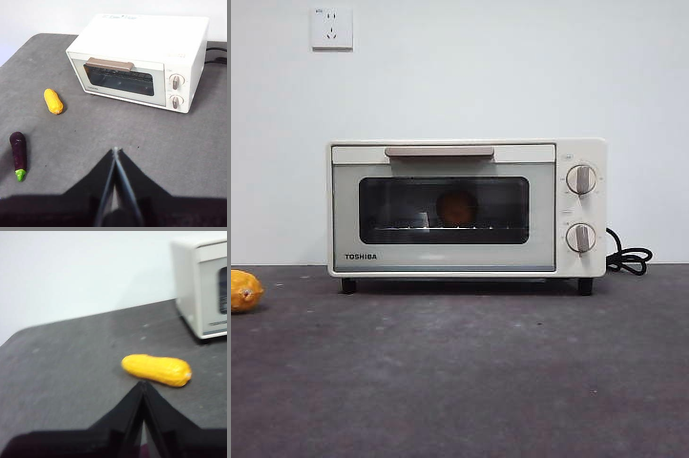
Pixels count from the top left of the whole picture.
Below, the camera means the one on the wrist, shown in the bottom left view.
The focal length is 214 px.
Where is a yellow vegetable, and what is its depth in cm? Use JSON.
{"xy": [156, 370], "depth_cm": 35.2}
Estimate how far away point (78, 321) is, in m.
0.729
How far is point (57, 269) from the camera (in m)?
0.686
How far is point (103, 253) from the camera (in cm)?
68.0
